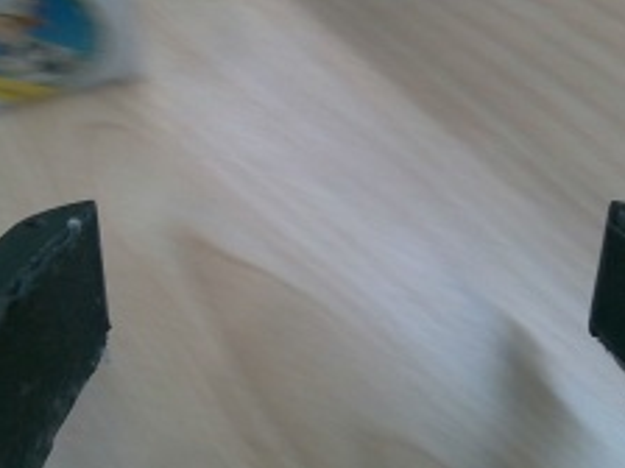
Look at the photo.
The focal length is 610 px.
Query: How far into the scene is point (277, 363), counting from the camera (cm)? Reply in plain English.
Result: From where the picture was taken, point (277, 363) is about 12.5 cm away.
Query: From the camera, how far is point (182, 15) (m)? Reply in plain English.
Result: In camera coordinates, point (182, 15) has a depth of 0.164 m.
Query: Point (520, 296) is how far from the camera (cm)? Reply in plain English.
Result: Point (520, 296) is at a depth of 12.9 cm.
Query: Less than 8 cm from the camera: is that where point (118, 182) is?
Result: No.
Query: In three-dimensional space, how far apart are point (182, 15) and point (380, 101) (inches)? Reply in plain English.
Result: The vector from point (182, 15) to point (380, 101) has a length of 2.4 in.
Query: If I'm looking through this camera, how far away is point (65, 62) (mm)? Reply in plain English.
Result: The camera sees point (65, 62) at a depth of 148 mm.
